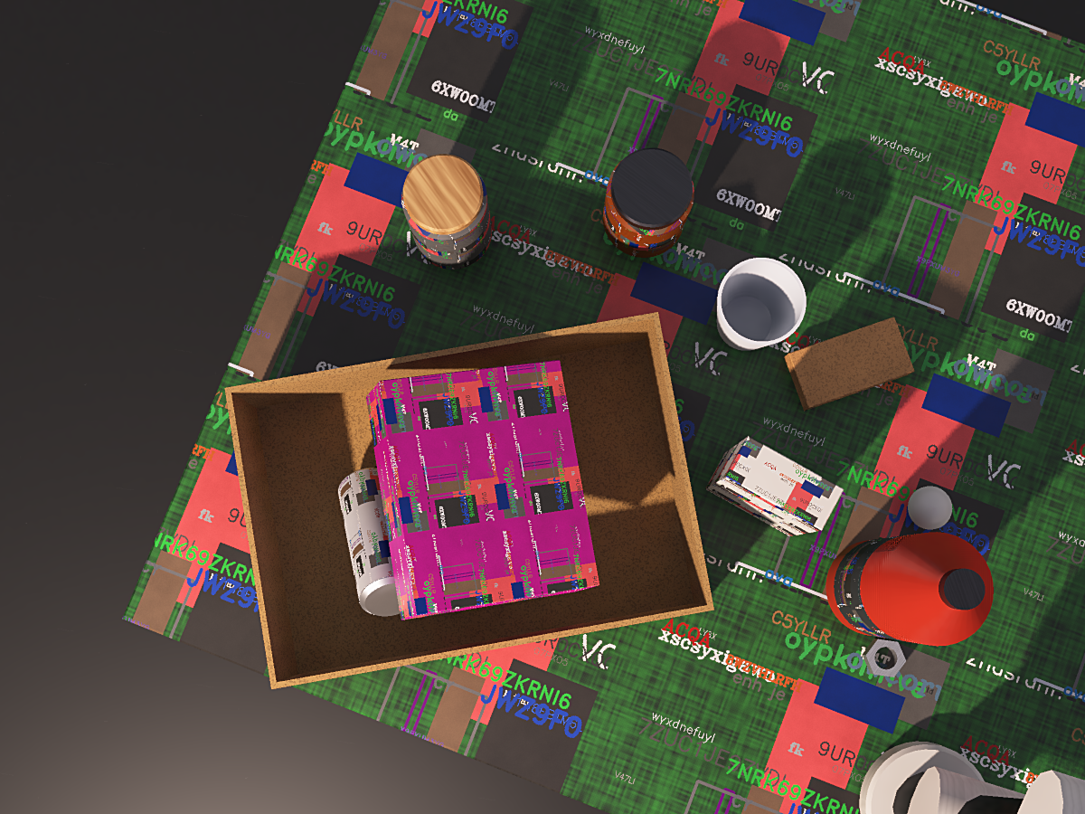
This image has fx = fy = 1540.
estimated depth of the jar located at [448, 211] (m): 1.31
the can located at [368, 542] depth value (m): 1.33
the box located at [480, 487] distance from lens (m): 1.27
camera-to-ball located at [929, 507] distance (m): 1.40
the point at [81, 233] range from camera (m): 2.19
